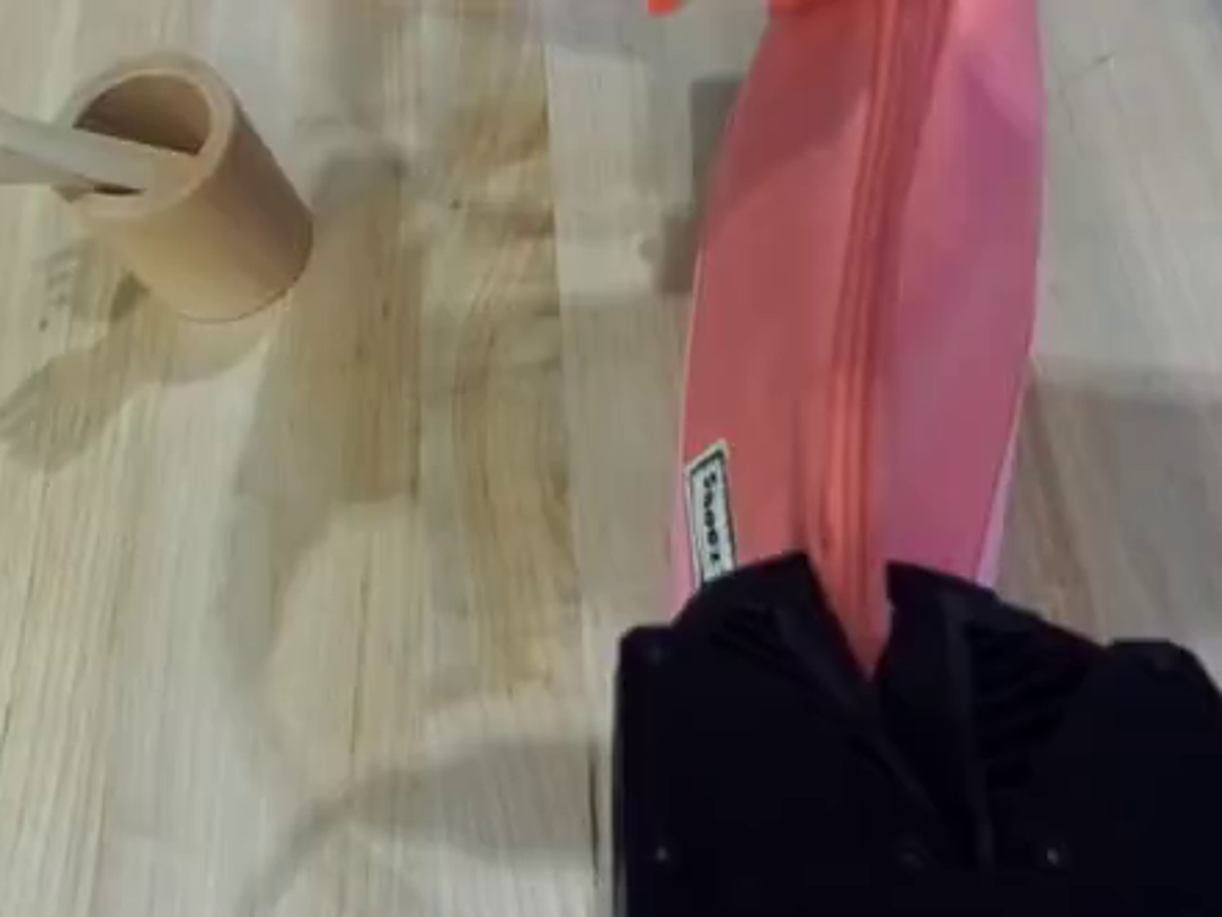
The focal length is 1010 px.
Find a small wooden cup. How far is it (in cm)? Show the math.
Position in the image: (211, 236)
Opposite edges: (104, 241), (259, 139)
Apparent span = sqrt((259 - 104)^2 + (241 - 139)^2) = 186 px
Physical span ≈ 5.4 cm
Depth = focal length * physical span / apparent span = 1010 * 5.4 / 186 = 29.3 cm
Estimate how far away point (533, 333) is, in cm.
31.7
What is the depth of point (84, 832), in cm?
27.9
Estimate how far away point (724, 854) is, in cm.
10.1
